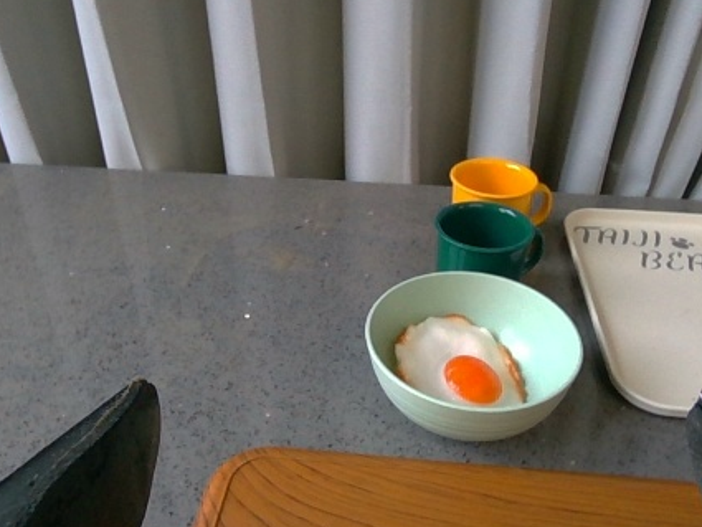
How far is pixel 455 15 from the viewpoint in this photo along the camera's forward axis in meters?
0.616

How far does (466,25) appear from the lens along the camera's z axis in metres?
0.623

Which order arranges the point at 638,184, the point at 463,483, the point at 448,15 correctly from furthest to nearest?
1. the point at 638,184
2. the point at 448,15
3. the point at 463,483

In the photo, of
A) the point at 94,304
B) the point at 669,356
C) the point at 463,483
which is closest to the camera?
the point at 463,483

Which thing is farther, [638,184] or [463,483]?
[638,184]

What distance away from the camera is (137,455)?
9.2 centimetres

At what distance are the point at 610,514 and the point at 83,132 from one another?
65.1 centimetres

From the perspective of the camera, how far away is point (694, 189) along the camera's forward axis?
69.6 centimetres

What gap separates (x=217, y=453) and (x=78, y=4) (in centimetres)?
44.0

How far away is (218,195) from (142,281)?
0.162 metres

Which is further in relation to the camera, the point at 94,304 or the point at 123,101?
the point at 123,101

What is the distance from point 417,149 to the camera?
0.682m

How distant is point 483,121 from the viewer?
0.660 meters

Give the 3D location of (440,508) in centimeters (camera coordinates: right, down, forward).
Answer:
(4.7, 12.9, 34.5)

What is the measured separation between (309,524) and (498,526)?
0.316 feet

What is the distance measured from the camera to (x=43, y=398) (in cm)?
42.8

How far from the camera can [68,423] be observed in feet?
1.342

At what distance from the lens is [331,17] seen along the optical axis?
641mm

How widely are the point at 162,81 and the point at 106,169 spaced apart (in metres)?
0.124

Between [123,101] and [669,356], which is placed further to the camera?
[123,101]

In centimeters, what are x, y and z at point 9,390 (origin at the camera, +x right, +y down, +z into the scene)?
(-22.5, 8.4, 43.4)

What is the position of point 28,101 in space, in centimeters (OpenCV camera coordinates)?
(-33.5, -16.8, 68.6)

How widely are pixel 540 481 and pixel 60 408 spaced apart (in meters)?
0.297
